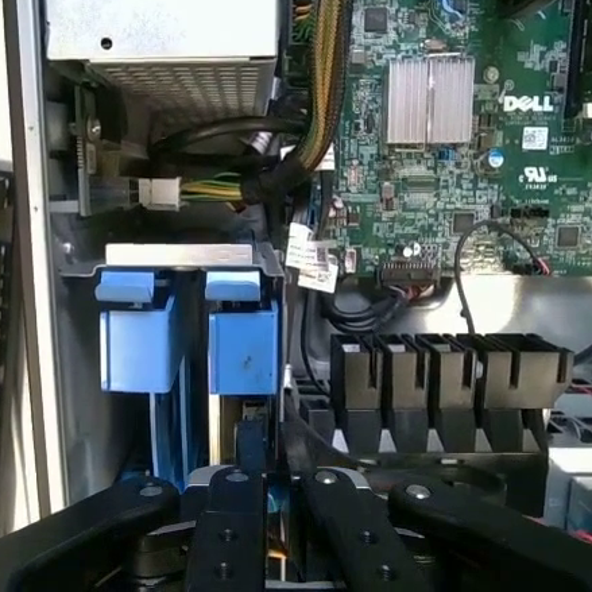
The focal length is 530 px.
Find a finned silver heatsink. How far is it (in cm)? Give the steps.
Position in the image: (429, 92)
Edge pixels: (386, 101), (472, 101)
Span in the image = 472 - 386 = 86 px
Actual span: about 4.4 cm
Depth = focal length * actual span / span in the image = 530 * 4.4 / 86 = 27.1 cm
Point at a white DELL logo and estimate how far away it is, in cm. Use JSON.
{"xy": [541, 105], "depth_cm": 28.1}
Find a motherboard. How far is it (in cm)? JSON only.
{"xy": [471, 123], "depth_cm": 27.4}
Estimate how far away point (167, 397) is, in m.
0.200
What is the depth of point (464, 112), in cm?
27.4
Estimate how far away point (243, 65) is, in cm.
14.8
